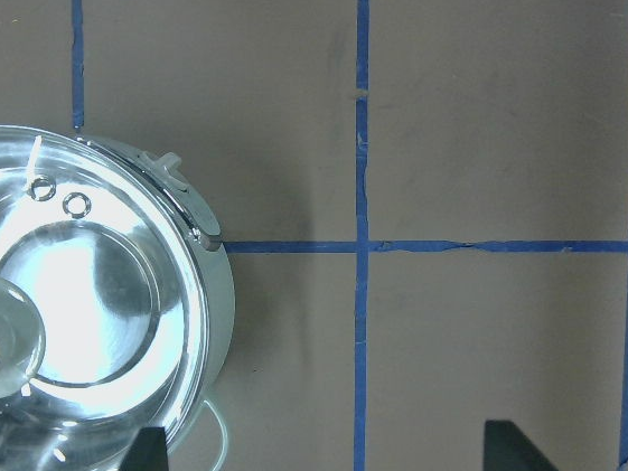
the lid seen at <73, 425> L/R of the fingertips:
Left.
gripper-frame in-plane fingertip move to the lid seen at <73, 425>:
17 centimeters left / 10 centimeters down.
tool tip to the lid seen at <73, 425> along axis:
22 centimeters.
